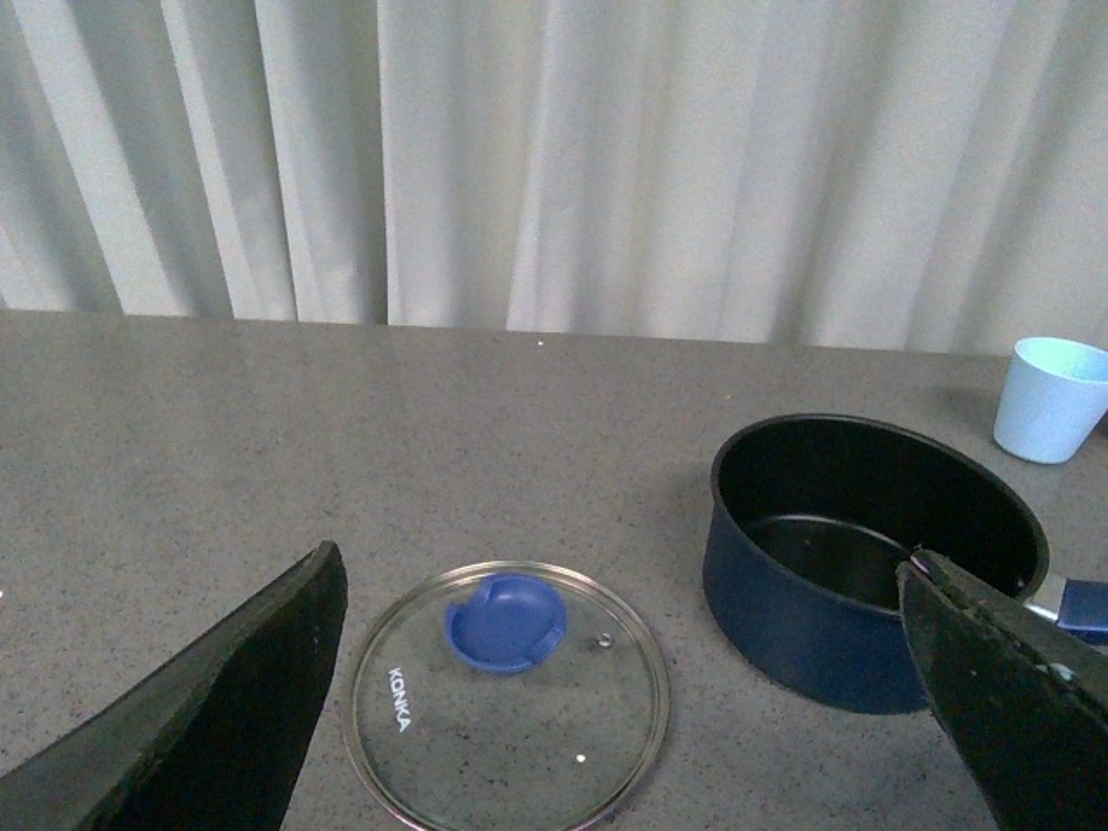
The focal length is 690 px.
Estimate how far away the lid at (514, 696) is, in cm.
34.9
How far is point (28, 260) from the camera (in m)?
0.73
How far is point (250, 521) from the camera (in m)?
0.47
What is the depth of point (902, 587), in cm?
10.1
